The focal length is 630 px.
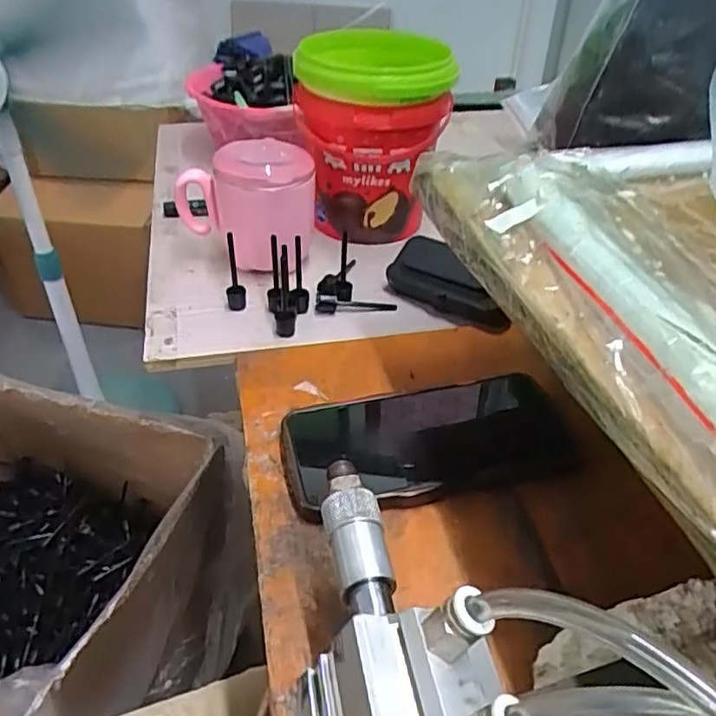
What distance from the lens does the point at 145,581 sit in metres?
0.61

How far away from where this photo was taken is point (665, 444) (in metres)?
0.19

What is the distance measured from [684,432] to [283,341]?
31.3cm

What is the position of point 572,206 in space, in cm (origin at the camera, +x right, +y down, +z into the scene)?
(9.6, -6.8, 28.0)

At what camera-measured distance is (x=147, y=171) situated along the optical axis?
4.632 ft

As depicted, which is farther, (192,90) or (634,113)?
(192,90)

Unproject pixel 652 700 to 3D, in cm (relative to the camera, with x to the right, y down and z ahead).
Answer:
(7.1, 8.3, 15.1)

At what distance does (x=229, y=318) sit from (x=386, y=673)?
346 mm

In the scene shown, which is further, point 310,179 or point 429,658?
point 310,179

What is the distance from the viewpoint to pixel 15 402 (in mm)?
828

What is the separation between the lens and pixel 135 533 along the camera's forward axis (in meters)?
0.89

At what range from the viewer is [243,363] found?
0.44m

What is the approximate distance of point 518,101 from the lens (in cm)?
78.6

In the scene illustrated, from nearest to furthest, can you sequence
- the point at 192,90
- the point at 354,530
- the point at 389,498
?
the point at 354,530 → the point at 389,498 → the point at 192,90

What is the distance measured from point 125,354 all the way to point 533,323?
1448 millimetres

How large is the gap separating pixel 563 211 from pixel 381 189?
27.2cm

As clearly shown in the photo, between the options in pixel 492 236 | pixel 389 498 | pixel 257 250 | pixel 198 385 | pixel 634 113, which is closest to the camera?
pixel 492 236

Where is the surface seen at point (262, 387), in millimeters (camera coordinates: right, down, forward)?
(-64, 19, 417)

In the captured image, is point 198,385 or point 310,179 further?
point 198,385

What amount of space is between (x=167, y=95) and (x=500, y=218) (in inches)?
47.96

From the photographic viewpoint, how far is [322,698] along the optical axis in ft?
0.65

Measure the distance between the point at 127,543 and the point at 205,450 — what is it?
256 mm

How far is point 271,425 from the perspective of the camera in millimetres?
389
